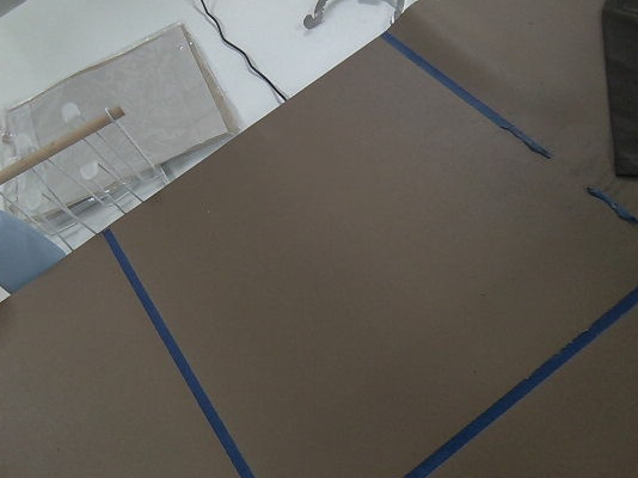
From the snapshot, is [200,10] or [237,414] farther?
[200,10]

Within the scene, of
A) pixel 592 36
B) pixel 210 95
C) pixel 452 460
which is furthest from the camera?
pixel 210 95

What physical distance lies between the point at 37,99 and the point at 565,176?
80.0 cm

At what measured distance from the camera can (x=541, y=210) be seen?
0.528 meters

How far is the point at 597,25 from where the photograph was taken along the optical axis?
2.022ft

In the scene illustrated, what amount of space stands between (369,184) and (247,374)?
0.746 ft

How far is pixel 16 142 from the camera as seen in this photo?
0.859 metres

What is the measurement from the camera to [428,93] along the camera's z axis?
619 mm

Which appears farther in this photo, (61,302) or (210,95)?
(210,95)

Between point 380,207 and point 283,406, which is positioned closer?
point 283,406

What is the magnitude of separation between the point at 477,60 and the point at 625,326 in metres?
0.324

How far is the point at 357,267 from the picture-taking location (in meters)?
0.539

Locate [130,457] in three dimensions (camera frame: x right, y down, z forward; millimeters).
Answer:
(-170, 198, 495)

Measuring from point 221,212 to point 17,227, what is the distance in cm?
22.9

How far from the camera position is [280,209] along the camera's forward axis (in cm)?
58.7

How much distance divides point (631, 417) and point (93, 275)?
1.707 ft

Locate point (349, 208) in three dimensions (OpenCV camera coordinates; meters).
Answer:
(0.031, -0.031, 0.571)

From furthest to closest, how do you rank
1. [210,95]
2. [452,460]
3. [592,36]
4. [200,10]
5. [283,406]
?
[200,10]
[210,95]
[592,36]
[283,406]
[452,460]

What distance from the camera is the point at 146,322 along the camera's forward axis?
556mm

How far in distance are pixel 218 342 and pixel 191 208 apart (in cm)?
16.2

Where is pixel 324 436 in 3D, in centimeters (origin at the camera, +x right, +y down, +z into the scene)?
(0.4, 16.8, 47.1)

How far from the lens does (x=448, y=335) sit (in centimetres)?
49.1

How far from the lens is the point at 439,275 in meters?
0.519
